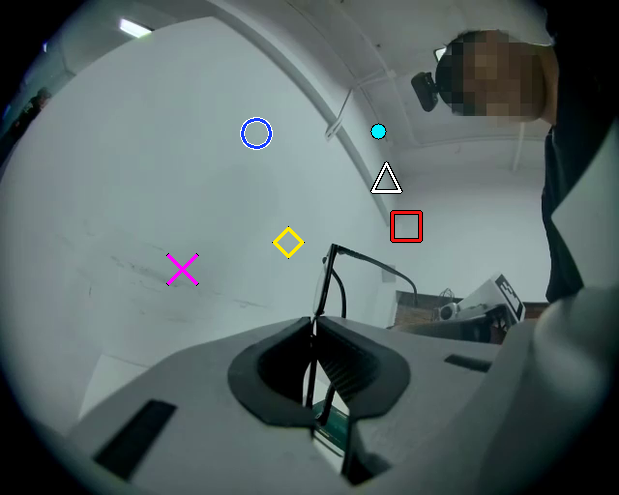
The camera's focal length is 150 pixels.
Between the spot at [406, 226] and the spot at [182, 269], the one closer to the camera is the spot at [182, 269].
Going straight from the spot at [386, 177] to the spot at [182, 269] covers 1772 mm.
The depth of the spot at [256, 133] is 438 mm.
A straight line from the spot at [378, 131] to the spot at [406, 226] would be 1164 mm long.
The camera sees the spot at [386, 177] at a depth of 1382 mm.
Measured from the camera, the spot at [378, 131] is 1304 mm away.
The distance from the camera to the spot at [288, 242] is 577 mm.
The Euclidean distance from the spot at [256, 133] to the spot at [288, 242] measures 438 mm.
